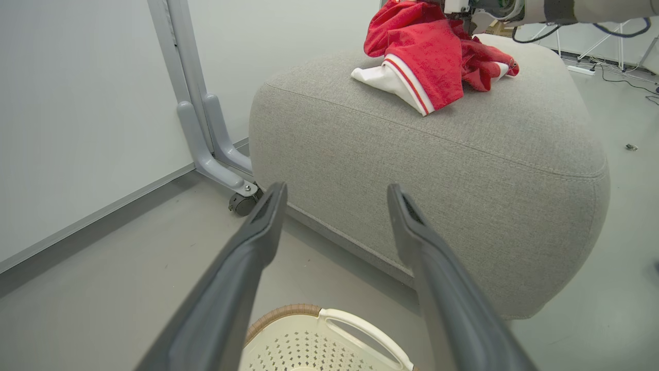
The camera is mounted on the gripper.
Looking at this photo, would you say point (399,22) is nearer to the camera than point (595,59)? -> Yes
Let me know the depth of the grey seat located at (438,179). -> About 0.307 meters
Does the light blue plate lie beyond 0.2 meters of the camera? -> I can't tell, because I don't see any light blue plate.
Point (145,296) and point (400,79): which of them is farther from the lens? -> Point (145,296)
